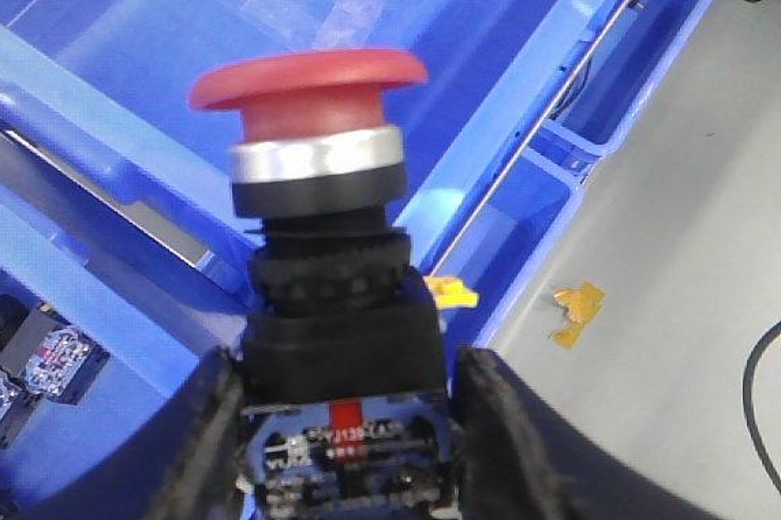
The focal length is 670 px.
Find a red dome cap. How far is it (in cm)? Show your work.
Position in the image: (306, 94)
Opposite edges: (192, 107), (417, 82)
Apparent span = √((417 - 192)² + (107 - 82)²) = 226 px
Actual span ≈ 3.8 cm
Depth = focal length · actual span / apparent span = 670 · 3.8 / 226 = 11.3 cm
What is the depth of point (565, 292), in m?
1.23
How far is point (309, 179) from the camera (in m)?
0.11
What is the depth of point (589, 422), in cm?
115.5
